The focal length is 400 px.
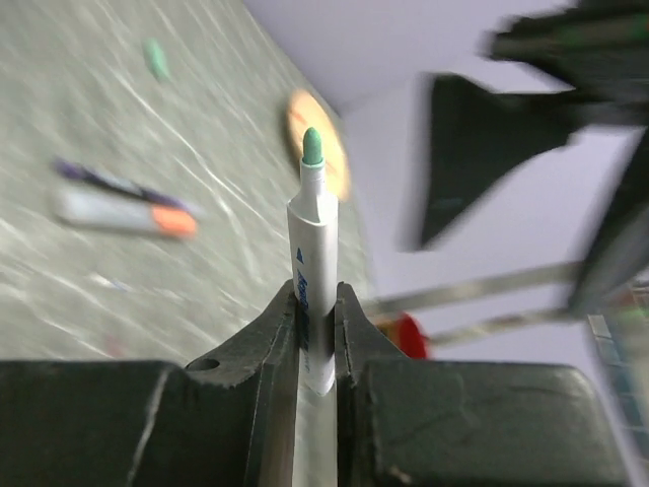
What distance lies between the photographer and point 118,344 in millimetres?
291

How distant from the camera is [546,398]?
3.2cm

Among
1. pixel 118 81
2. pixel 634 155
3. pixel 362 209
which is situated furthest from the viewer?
pixel 362 209

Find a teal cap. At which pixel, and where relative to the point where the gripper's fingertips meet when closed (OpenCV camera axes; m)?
(154, 56), offset (-0.183, -0.215, 0.269)

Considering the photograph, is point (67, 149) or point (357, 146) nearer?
point (67, 149)

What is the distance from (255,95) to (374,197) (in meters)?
0.41

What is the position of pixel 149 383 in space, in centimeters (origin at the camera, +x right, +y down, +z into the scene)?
(-1.6, 1.3, 3.5)

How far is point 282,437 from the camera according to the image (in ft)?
0.30

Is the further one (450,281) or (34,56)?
(450,281)

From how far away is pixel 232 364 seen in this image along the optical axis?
74mm

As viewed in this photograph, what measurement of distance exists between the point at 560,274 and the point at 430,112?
0.974 feet

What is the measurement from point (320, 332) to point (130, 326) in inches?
9.33

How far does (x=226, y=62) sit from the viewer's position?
21.76 inches

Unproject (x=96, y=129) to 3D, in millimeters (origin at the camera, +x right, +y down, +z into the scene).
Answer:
(-196, -94, 330)

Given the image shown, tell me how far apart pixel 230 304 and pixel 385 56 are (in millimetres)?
670

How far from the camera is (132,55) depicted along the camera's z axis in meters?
0.39

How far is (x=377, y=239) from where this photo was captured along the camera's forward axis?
2.944 ft

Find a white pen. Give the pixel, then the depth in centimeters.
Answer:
(311, 223), 9.6 centimeters

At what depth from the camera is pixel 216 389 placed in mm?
43
